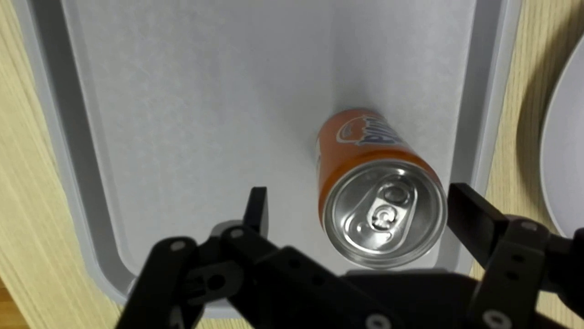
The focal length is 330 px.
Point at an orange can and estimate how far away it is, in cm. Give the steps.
Pixel: (382, 198)
Opposite edges: (326, 234), (413, 151)
Apparent size = √((413 - 326)² + (234 - 151)²) = 120 px
Actual size ≈ 5.2 cm
Distance from the camera = focal length × actual size / apparent size = 330 × 5.2 / 120 = 14.3 cm
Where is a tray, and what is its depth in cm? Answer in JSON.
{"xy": [191, 88], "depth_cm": 23.4}
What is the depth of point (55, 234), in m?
0.28
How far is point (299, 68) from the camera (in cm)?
22.6
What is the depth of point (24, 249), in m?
0.29
